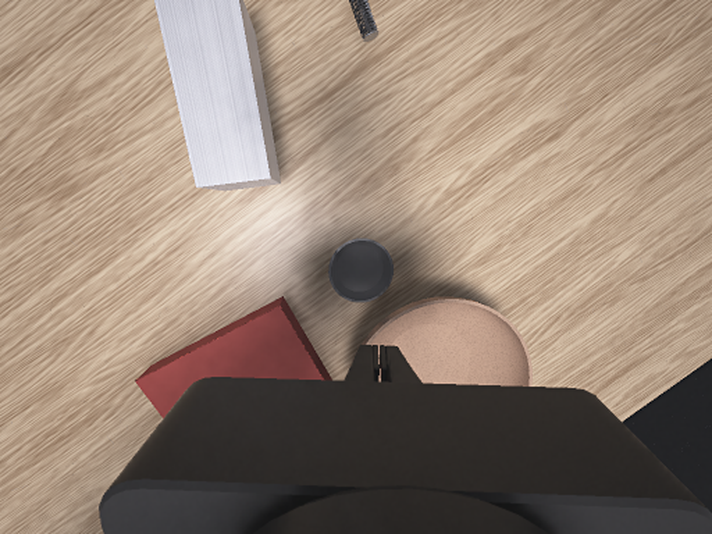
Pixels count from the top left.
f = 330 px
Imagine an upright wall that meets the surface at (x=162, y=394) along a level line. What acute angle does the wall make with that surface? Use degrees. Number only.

90

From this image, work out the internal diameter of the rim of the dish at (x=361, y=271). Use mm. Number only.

47

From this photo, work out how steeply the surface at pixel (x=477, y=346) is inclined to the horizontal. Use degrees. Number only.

30

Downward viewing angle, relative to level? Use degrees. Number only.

77

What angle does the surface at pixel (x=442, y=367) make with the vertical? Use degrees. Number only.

90

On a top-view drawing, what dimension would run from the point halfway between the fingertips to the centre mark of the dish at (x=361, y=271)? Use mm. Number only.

17

